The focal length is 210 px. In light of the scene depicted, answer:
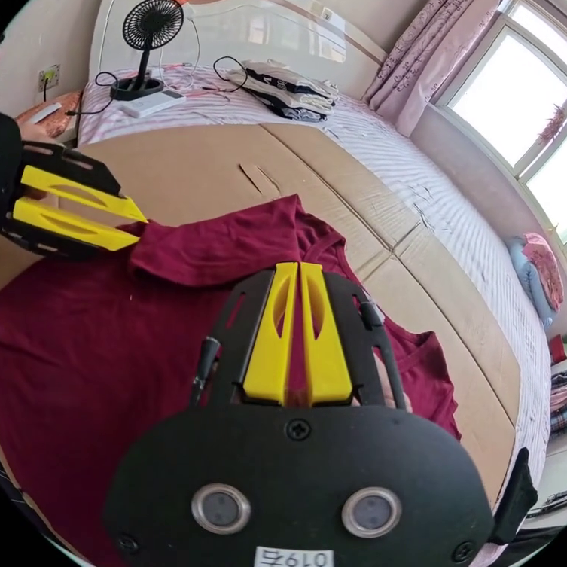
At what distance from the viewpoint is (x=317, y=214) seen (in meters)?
0.42

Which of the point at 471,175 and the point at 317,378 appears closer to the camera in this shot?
the point at 317,378

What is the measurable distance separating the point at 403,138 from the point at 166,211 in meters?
2.07

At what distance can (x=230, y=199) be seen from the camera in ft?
1.16

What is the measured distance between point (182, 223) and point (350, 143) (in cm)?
87.0

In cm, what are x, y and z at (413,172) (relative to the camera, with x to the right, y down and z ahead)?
(75.3, -63.3, 97.8)

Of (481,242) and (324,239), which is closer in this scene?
(324,239)

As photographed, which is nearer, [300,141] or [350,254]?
[350,254]

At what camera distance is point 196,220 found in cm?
30.8

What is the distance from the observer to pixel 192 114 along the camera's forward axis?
0.48m

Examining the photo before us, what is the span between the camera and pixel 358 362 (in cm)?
6.8

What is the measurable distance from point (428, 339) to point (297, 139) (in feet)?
2.15

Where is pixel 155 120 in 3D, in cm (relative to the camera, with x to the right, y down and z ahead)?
(-36.5, -43.7, 41.3)

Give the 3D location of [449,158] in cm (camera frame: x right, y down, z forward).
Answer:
(160.5, -118.6, 142.5)

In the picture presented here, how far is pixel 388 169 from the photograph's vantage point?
0.81 metres

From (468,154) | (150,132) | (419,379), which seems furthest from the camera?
(468,154)

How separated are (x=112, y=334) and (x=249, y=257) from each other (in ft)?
0.66

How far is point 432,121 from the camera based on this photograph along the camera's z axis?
1.34 meters

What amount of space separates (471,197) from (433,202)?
1.30 m

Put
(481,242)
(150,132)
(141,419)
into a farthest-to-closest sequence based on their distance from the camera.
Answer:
(481,242) > (150,132) > (141,419)

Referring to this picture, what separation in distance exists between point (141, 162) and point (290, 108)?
66.0 cm

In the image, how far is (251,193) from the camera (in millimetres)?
379

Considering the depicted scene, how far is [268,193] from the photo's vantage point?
0.40 metres
